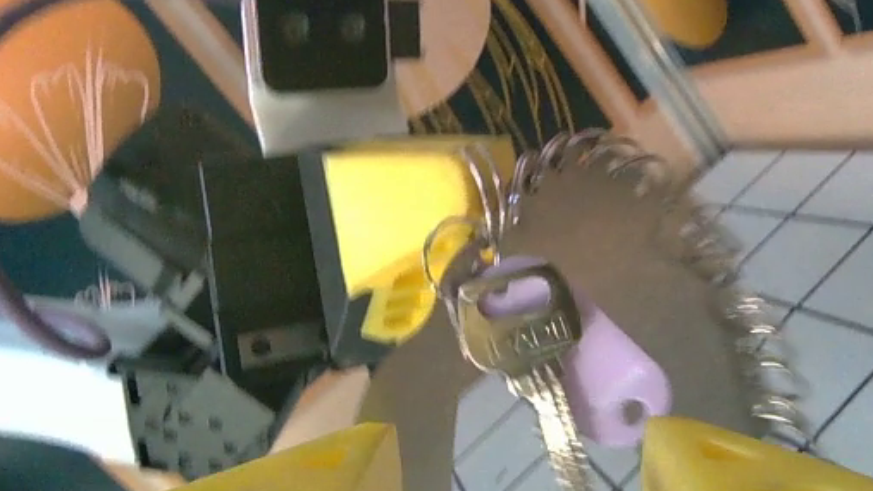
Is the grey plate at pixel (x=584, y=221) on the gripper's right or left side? right
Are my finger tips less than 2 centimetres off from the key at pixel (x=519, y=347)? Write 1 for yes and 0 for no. 0
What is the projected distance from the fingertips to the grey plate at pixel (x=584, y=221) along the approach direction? about 5.6 centimetres
